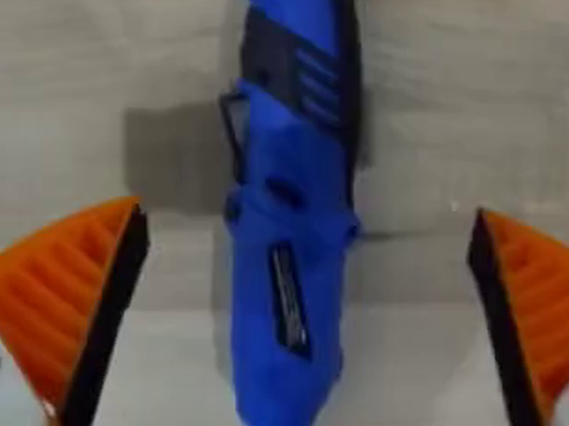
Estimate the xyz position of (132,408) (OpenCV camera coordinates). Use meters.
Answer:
(-0.072, 0.092, 0.324)

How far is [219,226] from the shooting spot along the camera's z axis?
0.995 feet

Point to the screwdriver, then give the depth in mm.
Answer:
(290, 186), 262 mm

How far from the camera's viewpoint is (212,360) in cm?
32.1

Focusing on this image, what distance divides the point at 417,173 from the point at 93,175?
0.143 metres

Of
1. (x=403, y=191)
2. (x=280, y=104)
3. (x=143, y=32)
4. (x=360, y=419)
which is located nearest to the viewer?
(x=280, y=104)

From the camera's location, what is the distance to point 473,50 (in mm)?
293

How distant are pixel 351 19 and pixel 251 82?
0.045 metres

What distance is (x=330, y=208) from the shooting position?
10.48 inches

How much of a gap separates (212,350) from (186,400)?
0.029 metres

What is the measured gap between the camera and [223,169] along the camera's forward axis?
29.6 cm

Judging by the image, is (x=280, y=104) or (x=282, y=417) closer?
(x=280, y=104)

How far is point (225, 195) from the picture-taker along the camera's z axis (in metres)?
0.300

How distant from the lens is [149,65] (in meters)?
0.282

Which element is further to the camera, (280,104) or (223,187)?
(223,187)

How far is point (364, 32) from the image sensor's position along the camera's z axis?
286mm

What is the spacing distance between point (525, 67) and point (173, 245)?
17.5cm

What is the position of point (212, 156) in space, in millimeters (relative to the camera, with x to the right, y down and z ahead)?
(-31, -25, 295)
